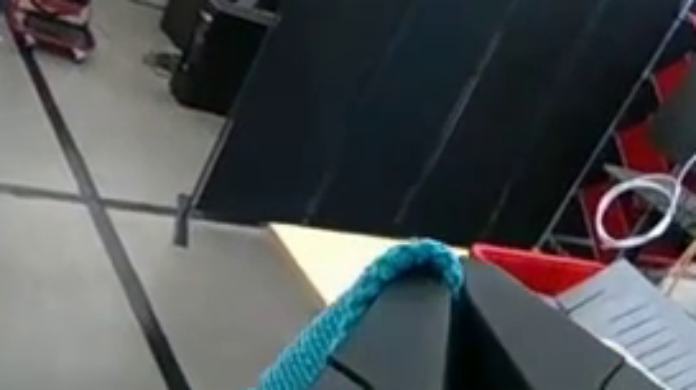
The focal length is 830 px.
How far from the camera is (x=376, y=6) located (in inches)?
126.61

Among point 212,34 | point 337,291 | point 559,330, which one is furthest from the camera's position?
point 212,34

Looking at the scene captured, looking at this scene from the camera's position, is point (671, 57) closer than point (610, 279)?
No

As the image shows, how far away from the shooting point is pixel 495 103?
3.647m

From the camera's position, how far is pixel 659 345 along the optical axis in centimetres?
150.7

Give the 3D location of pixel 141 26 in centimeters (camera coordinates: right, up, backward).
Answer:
(-140.4, 115.3, -565.8)

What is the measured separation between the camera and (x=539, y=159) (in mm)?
3888

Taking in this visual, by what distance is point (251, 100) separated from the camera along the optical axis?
3.263 m

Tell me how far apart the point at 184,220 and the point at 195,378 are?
95.4 cm

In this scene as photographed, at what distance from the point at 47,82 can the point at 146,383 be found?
2229mm

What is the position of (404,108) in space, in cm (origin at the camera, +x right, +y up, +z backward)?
(24.0, 36.9, -349.7)

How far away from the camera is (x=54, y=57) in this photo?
4594 millimetres

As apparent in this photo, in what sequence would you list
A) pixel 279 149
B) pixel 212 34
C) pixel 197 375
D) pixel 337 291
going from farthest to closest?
1. pixel 212 34
2. pixel 279 149
3. pixel 197 375
4. pixel 337 291

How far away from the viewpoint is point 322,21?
3176mm

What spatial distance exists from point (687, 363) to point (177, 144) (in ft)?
10.482

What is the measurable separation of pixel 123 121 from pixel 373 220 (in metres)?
1.404

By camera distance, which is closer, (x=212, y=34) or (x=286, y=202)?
(x=286, y=202)

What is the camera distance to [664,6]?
3695 mm

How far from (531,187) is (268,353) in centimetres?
165.4

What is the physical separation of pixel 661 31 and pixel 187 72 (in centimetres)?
263.6

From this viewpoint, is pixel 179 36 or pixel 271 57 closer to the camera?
pixel 271 57

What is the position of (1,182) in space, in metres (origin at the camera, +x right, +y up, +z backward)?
(-1.311, 0.052, -3.181)

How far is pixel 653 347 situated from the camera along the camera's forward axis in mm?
1501
